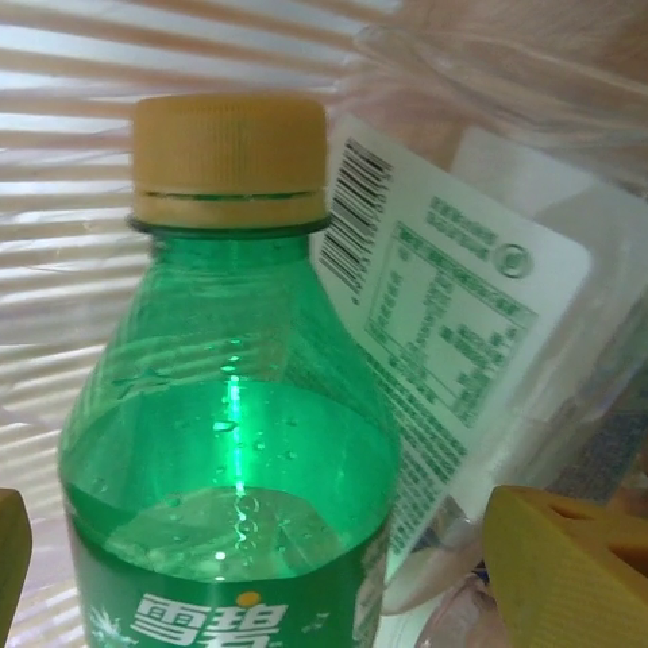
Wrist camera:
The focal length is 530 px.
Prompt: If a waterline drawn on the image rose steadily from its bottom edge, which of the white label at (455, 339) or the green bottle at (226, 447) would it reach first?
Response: the green bottle

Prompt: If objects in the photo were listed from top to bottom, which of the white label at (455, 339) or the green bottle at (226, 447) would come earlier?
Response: the white label

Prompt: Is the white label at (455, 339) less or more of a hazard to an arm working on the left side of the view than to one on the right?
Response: less

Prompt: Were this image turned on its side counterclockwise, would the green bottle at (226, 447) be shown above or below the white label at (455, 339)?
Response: below

